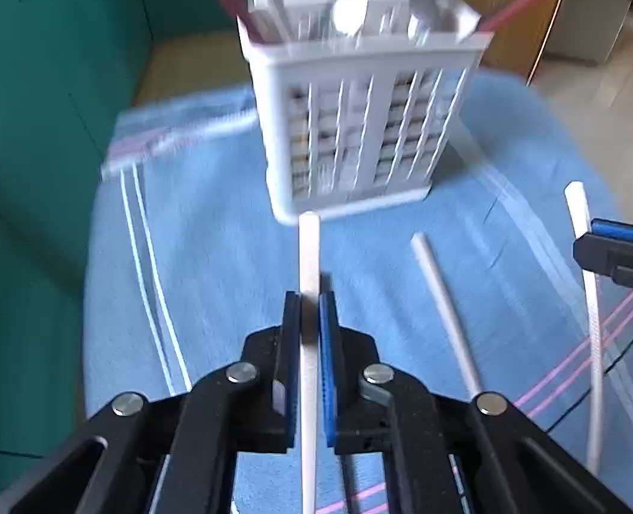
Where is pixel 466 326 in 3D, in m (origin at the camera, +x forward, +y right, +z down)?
(0.256, 0.112, 0.055)

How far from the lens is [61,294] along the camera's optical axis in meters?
0.606

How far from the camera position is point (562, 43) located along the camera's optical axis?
1.288 meters

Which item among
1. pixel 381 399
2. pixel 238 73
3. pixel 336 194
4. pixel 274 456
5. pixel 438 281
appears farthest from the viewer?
pixel 238 73

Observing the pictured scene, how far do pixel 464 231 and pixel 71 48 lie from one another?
0.885 metres

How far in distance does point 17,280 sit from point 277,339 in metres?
0.611

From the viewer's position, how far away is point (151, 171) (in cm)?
31.2

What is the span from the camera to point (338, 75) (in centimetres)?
19.0

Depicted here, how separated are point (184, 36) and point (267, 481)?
1568 millimetres

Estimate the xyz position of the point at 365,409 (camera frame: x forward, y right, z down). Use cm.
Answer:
(7.5, 1.1, 3.3)

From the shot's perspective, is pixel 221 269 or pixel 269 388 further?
pixel 221 269

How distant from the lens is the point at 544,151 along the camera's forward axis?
338 millimetres

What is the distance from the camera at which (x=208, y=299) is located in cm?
26.2

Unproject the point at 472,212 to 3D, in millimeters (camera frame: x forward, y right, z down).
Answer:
(304, 138, -37)

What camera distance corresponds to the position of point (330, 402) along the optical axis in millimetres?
78

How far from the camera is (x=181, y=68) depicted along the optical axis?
3.905 ft

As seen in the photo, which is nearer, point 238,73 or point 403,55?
point 403,55

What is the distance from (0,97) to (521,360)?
0.773 metres

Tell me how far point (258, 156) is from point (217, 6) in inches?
50.12

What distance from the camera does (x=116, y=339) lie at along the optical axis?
0.795ft

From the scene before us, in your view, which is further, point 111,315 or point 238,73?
point 238,73

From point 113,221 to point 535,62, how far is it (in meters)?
1.226

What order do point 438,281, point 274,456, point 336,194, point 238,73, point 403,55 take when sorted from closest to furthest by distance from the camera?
1. point 403,55
2. point 274,456
3. point 438,281
4. point 336,194
5. point 238,73
